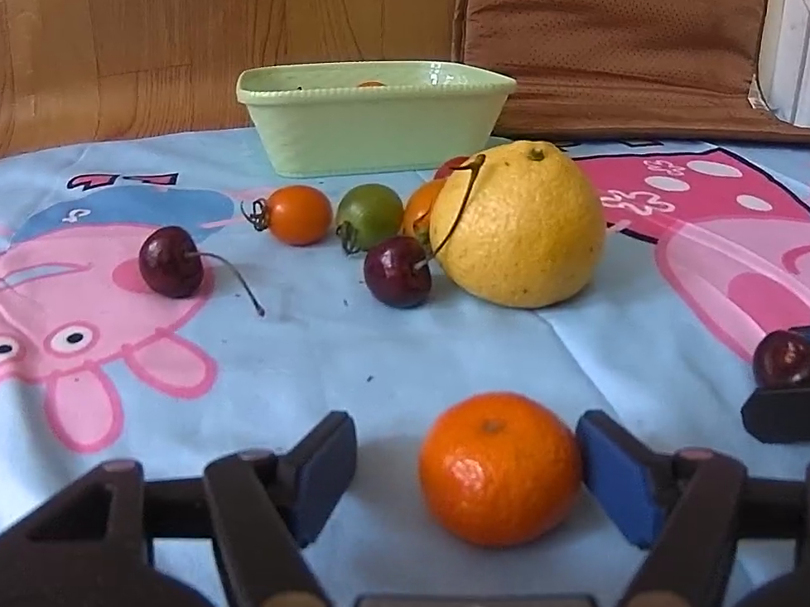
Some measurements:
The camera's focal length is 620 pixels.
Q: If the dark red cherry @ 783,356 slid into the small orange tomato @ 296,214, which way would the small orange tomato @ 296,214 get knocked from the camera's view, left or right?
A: left
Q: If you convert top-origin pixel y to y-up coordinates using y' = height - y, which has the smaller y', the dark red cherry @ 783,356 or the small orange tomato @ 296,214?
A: the dark red cherry
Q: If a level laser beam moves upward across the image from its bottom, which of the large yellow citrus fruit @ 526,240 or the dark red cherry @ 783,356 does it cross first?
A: the dark red cherry
